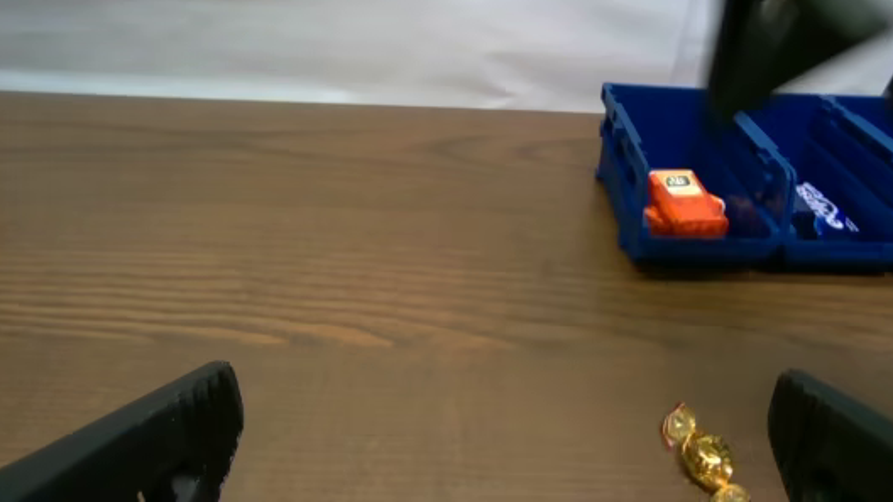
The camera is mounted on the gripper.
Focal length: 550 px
Compute the x-y correction (tool frame, no approach) needed to point the gripper at the gold candy near <706, 452>. Measure in millimetres. Digits only. Positive means right and down. 95, 151
How far forward of the tool tip is the gold candy near <706, 452>, along the tool axis in millimetres? Digits only. 115
